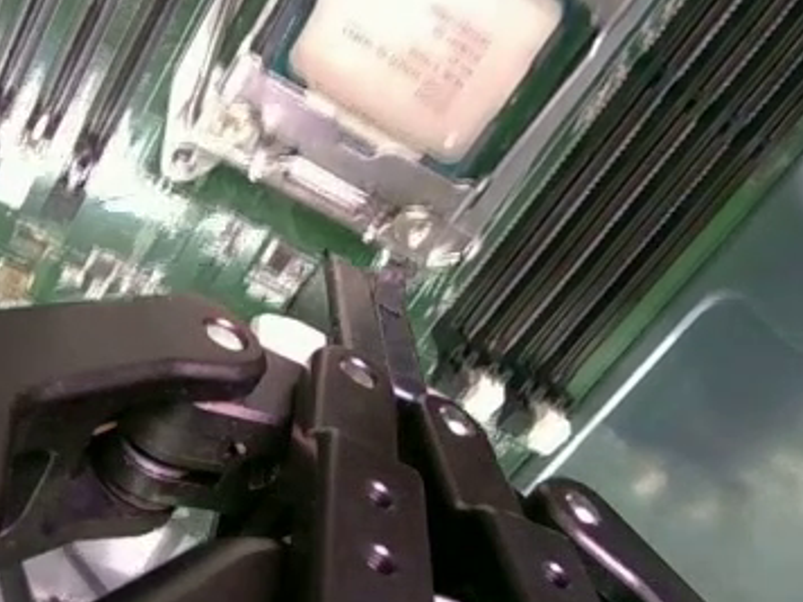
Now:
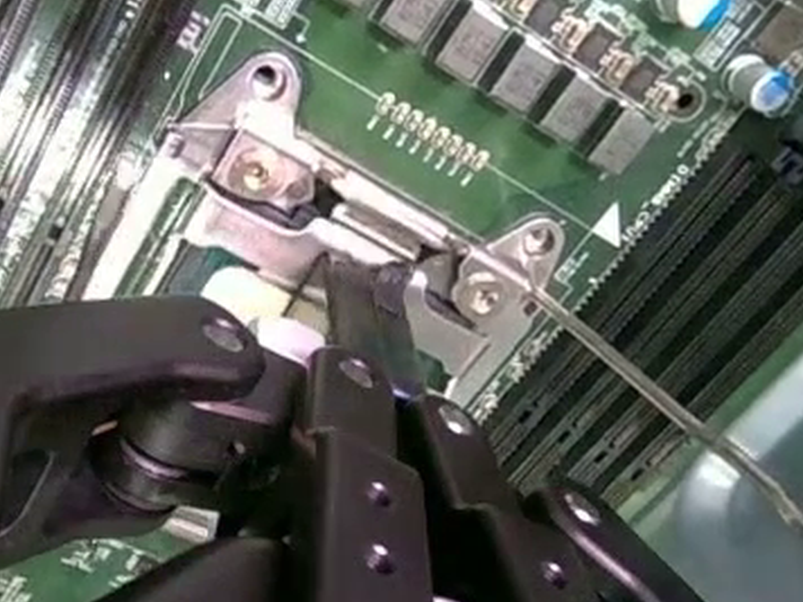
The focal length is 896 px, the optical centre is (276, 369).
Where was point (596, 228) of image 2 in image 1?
out of view
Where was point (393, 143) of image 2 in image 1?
out of view
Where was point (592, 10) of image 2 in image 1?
out of view
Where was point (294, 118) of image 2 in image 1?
out of view
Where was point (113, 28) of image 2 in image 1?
out of view
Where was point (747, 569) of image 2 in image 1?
out of view
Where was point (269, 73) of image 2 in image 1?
out of view
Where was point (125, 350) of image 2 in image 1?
on the gripper
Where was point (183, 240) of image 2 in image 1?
out of view
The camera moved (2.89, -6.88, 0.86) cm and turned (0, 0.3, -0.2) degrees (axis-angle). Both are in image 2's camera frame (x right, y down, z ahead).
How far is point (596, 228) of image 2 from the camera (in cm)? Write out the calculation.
In image 1: out of view, so can't triangulate
Estimated depth ≈ 15.9 cm
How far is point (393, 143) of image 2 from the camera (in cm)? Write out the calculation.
In image 1: out of view, so can't triangulate
Estimated depth ≈ 14.8 cm
